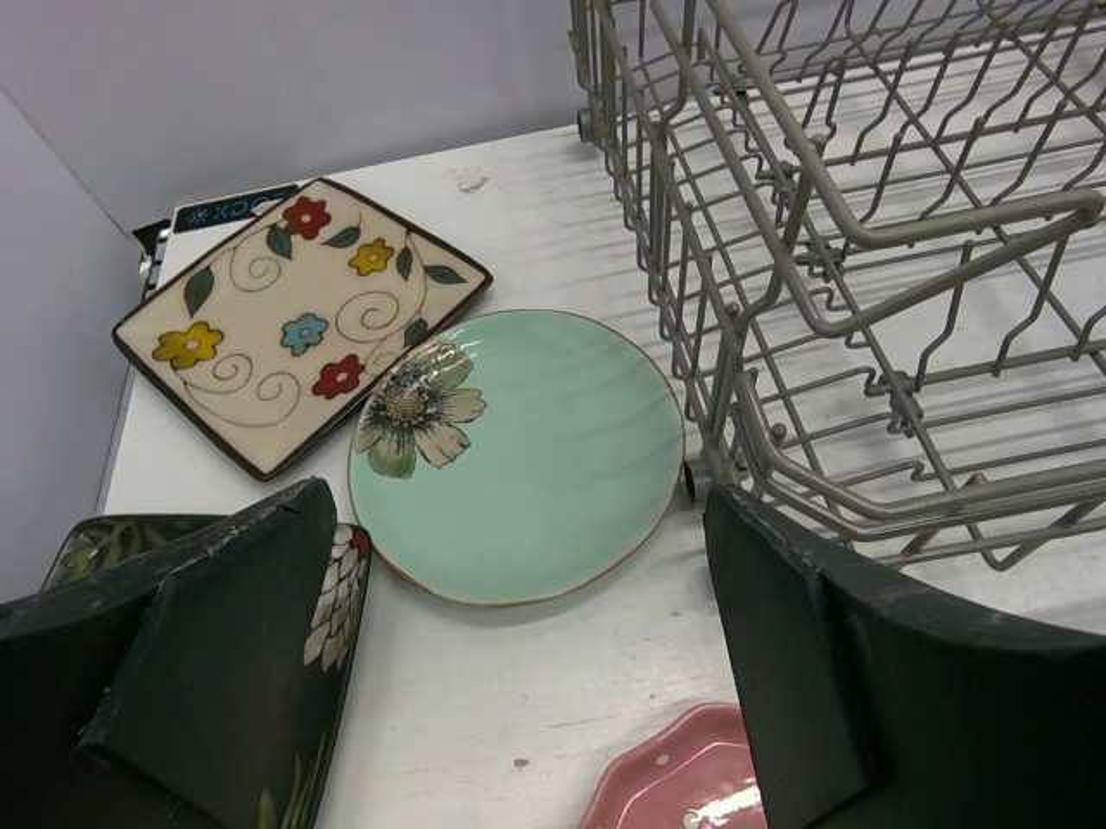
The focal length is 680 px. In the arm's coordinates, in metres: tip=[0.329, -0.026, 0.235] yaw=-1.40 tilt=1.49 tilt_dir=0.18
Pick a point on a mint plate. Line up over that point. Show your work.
Mint plate: at (529, 449)
Spot straight below the gripper: (580, 713)
Gap right in the image ≈ -0.027 m
Gap up in the image ≈ 0.149 m
Image right, in the arm's axes = (cos(yaw), sin(yaw)) = (cos(-1.40), sin(-1.40)) = (0.170, -0.985)
Image up, in the arm's axes = (-sin(yaw), cos(yaw)) = (0.985, 0.170)
Move = gap right × image right + gap up × image up = -0.027 × (0.170, -0.985) + 0.149 × (0.985, 0.170) = (0.142, 0.052) m
Target = tip + move = (0.329, -0.026) + (0.142, 0.052) = (0.471, 0.026) m
Distance to move = √(0.142² + 0.052²) = 0.151 m
Lined up already (within 0.02 m)? 0.151 ≥ 0.02, so no
